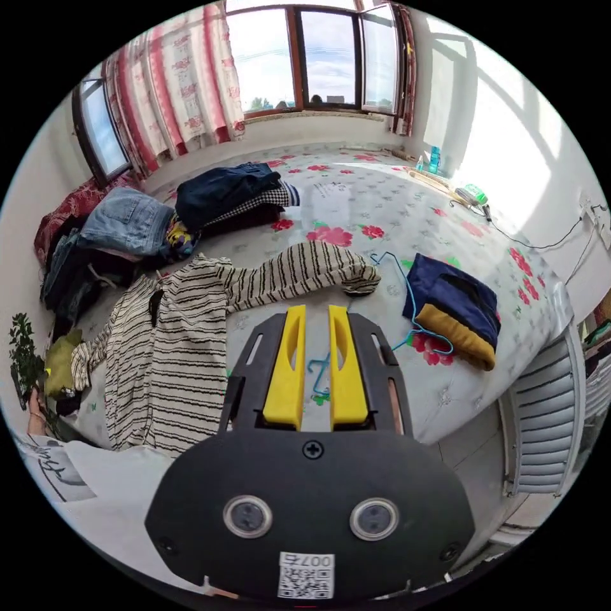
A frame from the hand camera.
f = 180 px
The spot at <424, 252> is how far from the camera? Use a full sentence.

The picture puts the spot at <424, 252> at a depth of 47.5 cm.

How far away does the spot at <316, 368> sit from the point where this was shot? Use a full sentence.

The estimated depth of the spot at <316, 368> from the camera is 32.4 cm.

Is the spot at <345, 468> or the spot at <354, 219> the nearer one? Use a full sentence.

Of the spot at <345, 468> and the spot at <354, 219>, the camera is closer to the spot at <345, 468>.

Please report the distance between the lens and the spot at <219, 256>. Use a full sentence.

In this image, the depth of the spot at <219, 256> is roughly 49.7 cm.

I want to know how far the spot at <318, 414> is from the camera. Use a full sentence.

The distance from the camera to the spot at <318, 414> comes out to 28.0 cm.

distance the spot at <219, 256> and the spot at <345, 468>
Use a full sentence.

Measured in 3D, the distance from the spot at <219, 256> to the spot at <345, 468> is 57.7 cm.

